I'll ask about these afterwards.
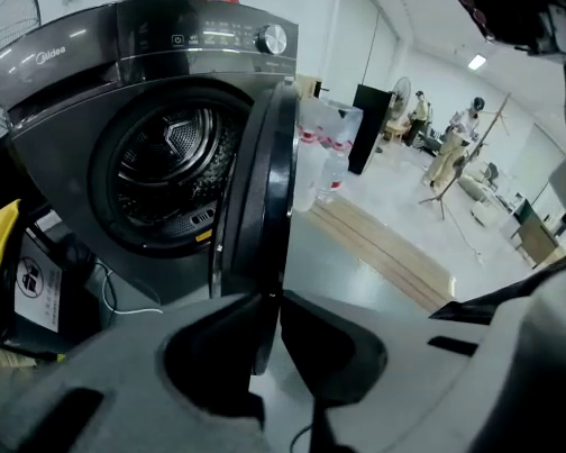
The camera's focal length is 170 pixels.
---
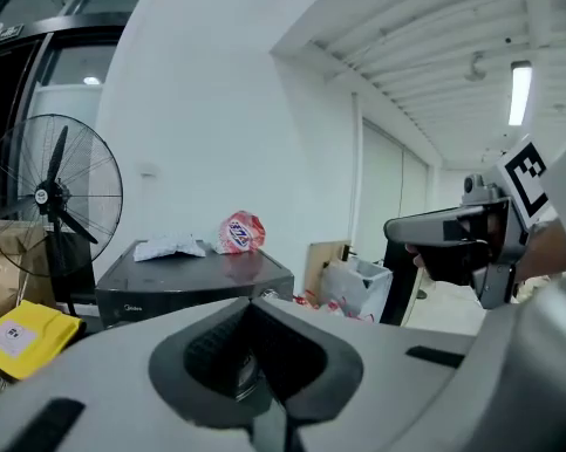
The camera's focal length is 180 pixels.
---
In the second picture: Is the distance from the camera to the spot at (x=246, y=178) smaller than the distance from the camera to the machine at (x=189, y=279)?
No
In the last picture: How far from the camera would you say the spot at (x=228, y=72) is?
Looking through the camera, the spot at (x=228, y=72) is about 1.01 metres away.
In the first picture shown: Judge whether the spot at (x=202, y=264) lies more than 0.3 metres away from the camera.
Yes
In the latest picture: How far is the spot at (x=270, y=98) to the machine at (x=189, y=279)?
A string stretched from the spot at (x=270, y=98) to the machine at (x=189, y=279) would measure 1.47 metres.
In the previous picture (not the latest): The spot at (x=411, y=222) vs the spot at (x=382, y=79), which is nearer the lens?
Between the spot at (x=382, y=79) and the spot at (x=411, y=222), the nearer to the camera turns out to be the spot at (x=411, y=222).
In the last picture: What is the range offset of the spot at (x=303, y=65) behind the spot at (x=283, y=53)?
Subtracting the depth of the spot at (x=283, y=53) from that of the spot at (x=303, y=65) gives 0.19 metres.
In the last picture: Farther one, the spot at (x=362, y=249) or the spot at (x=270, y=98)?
As for the spot at (x=362, y=249) and the spot at (x=270, y=98), the farther away is the spot at (x=362, y=249).
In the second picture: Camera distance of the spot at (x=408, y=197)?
Measured from the camera, the spot at (x=408, y=197) is 3.36 metres away.
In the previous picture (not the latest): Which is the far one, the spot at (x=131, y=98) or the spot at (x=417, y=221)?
In terms of distance to the camera, between the spot at (x=131, y=98) and the spot at (x=417, y=221) the larger belongs to the spot at (x=417, y=221).
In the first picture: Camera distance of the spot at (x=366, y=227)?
The distance between the lens and the spot at (x=366, y=227) is 1.27 metres.
